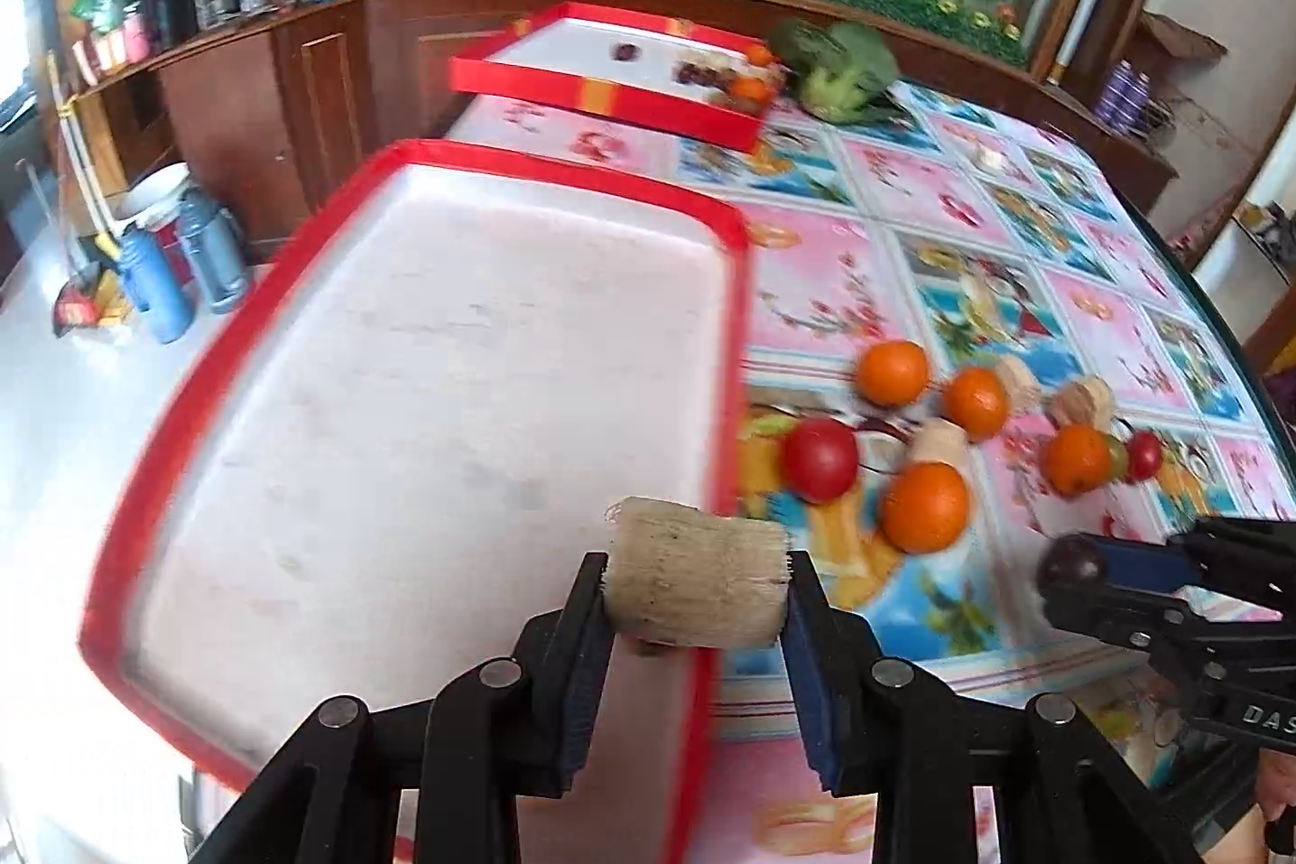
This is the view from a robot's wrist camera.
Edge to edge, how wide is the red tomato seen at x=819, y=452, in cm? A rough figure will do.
about 3 centimeters
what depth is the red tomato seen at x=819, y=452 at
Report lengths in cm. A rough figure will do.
about 20 centimeters
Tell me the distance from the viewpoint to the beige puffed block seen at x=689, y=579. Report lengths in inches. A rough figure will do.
about 4 inches
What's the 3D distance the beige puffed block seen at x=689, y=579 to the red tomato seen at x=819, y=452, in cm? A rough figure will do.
about 11 centimeters
